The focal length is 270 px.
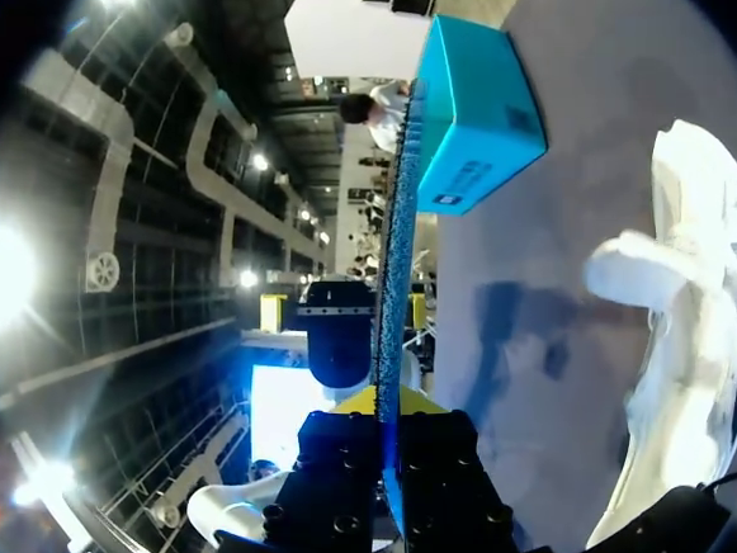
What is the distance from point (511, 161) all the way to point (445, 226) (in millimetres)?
435

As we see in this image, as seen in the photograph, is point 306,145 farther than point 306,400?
Yes

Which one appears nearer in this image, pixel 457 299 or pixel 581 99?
pixel 581 99

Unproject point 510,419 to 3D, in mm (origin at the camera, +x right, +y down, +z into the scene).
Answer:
(231, 235, 348)

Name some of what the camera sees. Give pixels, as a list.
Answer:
- insole (393, 256)

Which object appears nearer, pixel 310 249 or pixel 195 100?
pixel 195 100

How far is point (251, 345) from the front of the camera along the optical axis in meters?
6.508

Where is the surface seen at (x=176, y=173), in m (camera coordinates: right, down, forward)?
(-4.073, -2.201, 4.255)

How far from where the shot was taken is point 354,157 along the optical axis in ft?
24.295

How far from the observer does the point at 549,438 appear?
0.242 metres

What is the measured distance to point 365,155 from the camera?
737.6cm

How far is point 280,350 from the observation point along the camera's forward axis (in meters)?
6.580

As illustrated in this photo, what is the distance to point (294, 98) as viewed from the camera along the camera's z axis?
251.61 inches

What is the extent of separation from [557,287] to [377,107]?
4.771 ft

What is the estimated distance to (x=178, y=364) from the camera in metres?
4.448

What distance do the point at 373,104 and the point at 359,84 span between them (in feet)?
18.490

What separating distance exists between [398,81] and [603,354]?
1.894 metres

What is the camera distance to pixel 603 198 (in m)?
0.190
